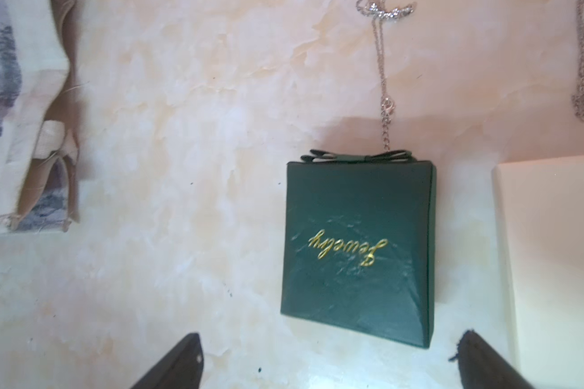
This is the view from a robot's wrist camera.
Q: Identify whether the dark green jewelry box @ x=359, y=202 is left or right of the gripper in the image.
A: right
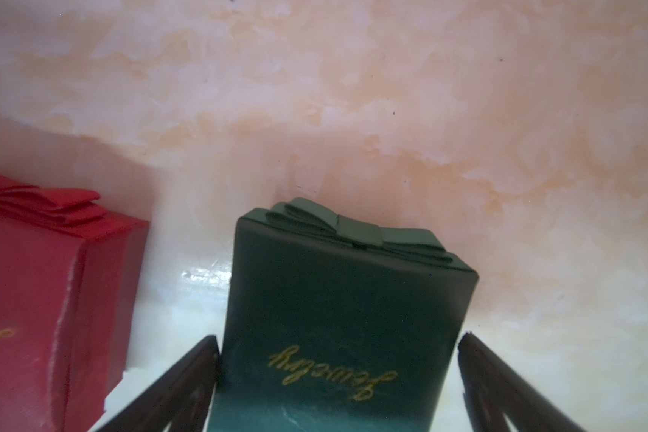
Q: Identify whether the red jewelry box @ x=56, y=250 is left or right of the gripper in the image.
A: left
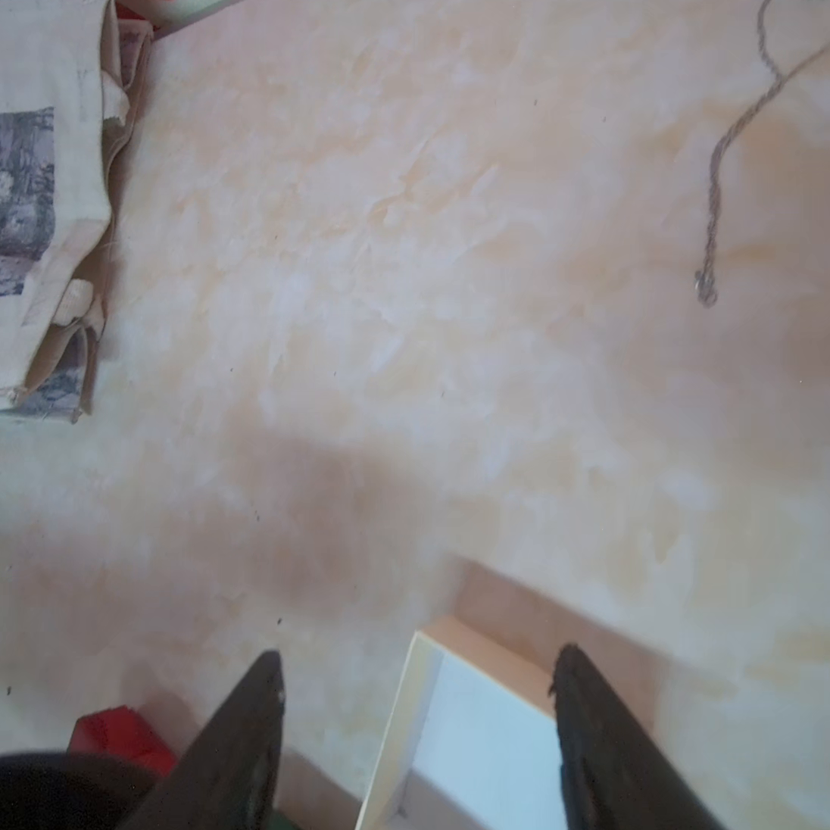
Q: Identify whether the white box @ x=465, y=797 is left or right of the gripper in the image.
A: right
